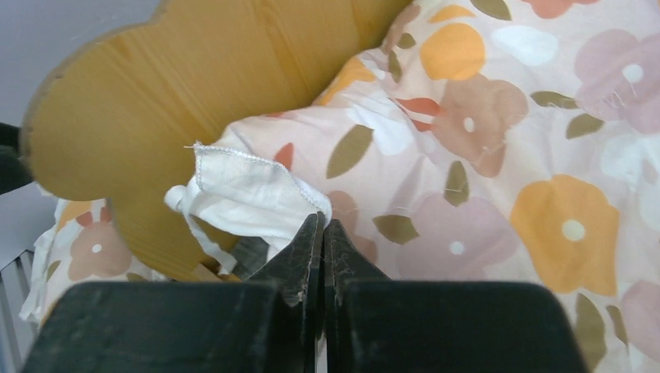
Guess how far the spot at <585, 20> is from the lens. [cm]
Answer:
About 22.1 centimetres
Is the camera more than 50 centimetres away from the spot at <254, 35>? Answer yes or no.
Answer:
No
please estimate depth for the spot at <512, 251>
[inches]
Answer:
About 6.9 inches
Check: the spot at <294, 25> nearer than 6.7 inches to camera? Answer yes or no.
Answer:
No
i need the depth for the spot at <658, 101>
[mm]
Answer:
About 198 millimetres
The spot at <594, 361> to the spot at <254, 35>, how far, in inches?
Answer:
About 9.4 inches
